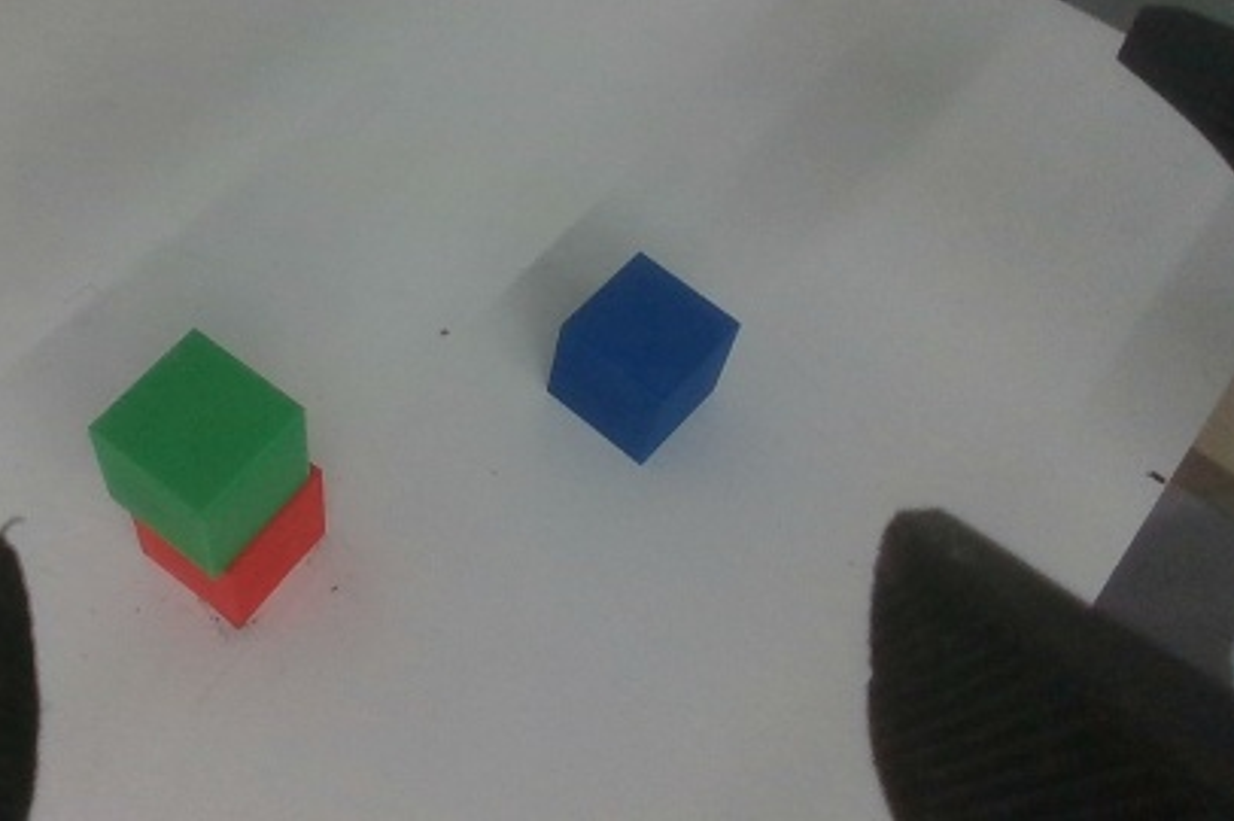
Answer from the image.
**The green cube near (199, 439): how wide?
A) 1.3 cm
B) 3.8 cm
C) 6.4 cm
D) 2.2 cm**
C)

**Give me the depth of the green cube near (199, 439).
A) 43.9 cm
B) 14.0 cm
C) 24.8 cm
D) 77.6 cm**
A)

